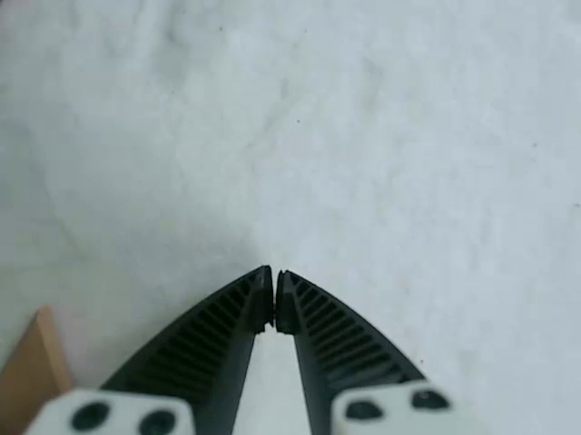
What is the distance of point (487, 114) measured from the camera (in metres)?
0.149

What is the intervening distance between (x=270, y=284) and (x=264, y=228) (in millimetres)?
19

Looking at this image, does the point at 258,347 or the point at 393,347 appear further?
the point at 258,347

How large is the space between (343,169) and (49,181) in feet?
0.290

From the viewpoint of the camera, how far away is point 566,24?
0.160m

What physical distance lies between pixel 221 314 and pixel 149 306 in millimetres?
30

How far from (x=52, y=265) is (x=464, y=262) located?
5.14 inches

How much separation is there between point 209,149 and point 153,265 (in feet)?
0.128

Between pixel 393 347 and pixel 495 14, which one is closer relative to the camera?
pixel 393 347

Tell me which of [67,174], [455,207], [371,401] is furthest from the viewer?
[455,207]

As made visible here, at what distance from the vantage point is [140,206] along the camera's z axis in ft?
0.402

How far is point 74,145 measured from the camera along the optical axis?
120 millimetres

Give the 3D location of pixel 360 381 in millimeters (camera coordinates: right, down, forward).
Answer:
(12, 33, 83)

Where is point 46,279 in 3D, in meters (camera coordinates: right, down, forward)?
(-0.072, 0.017, 0.116)

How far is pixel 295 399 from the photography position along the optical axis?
129mm

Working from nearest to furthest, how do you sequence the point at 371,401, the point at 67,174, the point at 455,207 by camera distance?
1. the point at 371,401
2. the point at 67,174
3. the point at 455,207

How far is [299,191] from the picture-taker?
13.3 cm

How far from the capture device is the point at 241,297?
0.365ft

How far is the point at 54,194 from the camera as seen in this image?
0.118 meters

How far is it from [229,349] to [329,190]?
0.206 feet

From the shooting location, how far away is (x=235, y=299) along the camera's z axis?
0.111 m

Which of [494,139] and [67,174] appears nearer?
[67,174]

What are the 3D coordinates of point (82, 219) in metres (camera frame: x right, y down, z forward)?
(-0.063, 0.001, 0.119)
